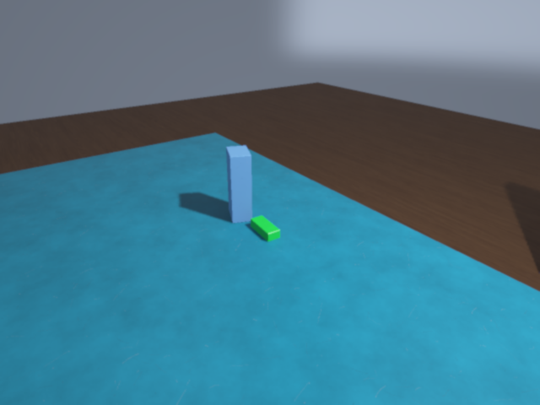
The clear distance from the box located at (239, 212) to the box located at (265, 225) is 0.015 meters.
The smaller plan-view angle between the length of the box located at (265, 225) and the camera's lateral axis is 57 degrees.
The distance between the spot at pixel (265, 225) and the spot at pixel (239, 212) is 0.064 meters.
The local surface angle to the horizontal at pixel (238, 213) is 90 degrees.
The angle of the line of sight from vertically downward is 62 degrees.
